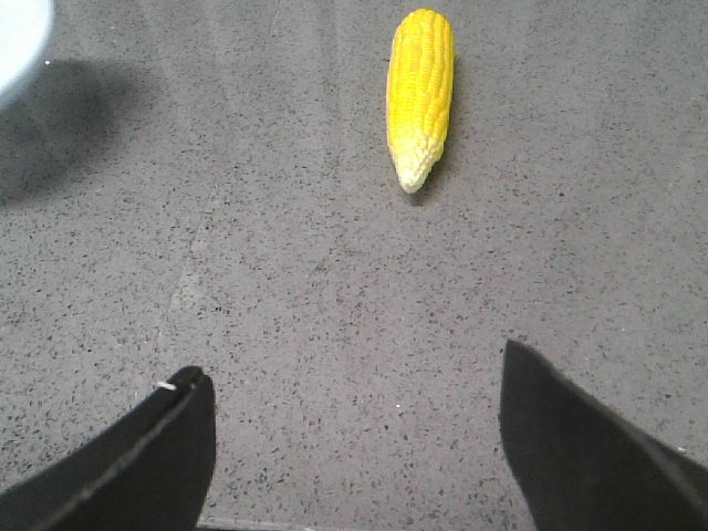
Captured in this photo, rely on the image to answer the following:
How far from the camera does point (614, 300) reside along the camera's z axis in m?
0.31

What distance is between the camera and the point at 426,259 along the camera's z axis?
1.085 ft

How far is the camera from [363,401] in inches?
10.72

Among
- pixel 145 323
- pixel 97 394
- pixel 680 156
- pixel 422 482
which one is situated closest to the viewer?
pixel 422 482

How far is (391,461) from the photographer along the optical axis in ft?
0.83

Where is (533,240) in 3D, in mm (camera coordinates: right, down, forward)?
(113, -7, 338)

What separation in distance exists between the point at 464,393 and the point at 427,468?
4.3 centimetres

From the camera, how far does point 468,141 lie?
0.40 meters

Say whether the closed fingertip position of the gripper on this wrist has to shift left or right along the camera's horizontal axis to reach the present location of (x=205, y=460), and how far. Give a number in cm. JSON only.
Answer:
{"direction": "left", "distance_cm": 3.2}

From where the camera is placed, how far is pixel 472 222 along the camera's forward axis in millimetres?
349

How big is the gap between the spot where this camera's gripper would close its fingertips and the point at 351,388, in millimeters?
165

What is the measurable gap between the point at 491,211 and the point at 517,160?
5.7 cm

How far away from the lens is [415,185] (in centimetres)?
34.3

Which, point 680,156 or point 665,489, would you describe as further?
point 680,156

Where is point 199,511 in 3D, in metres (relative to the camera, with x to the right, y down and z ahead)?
(-0.029, 0.050, 0.107)

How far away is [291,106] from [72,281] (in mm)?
211

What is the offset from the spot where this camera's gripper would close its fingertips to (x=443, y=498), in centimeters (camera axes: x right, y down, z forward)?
(3.8, 7.6, 12.5)

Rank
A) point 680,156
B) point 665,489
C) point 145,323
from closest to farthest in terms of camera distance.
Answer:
point 665,489
point 145,323
point 680,156

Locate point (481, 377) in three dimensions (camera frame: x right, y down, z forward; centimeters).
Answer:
(6.7, 6.4, 27.9)

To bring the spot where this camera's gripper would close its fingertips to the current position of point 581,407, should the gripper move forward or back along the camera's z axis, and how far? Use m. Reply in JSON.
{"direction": "back", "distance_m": 0.027}

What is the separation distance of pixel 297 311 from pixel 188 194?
0.13 metres

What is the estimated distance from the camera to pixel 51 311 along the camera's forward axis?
1.030 feet

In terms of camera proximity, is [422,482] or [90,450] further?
[422,482]

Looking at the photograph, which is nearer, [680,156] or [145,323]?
[145,323]

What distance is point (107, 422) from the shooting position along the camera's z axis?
0.27 m

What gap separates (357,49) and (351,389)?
13.20 inches

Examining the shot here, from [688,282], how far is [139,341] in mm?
310
